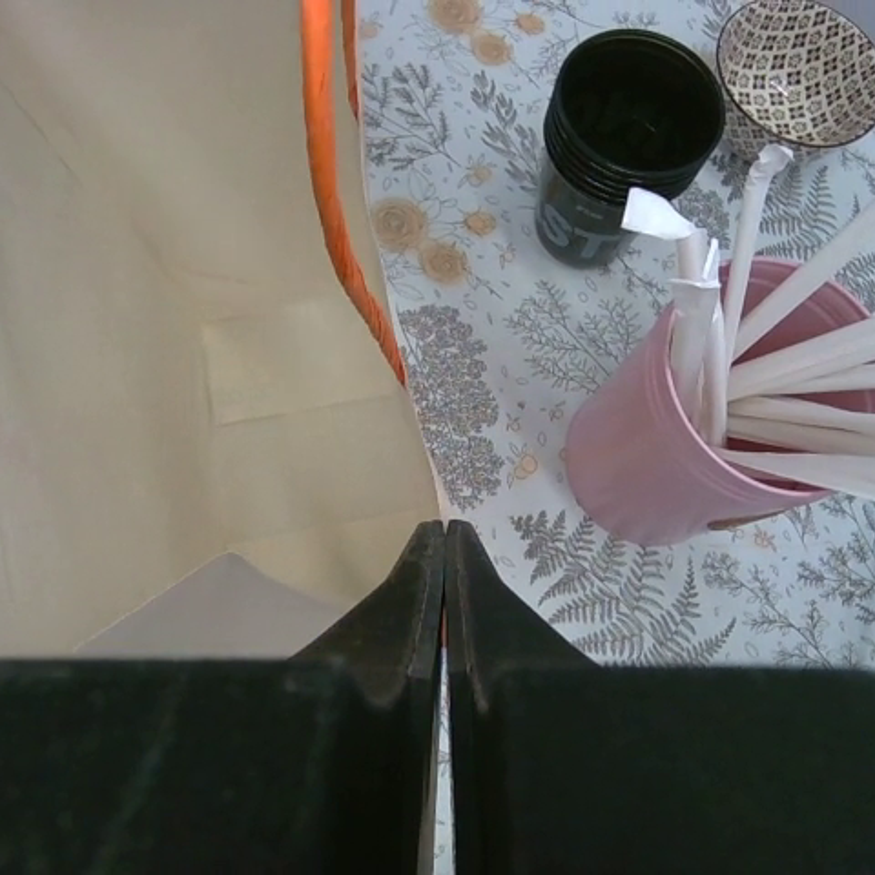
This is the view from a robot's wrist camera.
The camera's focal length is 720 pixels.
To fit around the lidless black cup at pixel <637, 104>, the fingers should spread 8.1 cm.
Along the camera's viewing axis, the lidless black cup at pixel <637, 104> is 41.0 cm out.
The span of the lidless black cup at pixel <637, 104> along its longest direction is 13.0 cm.
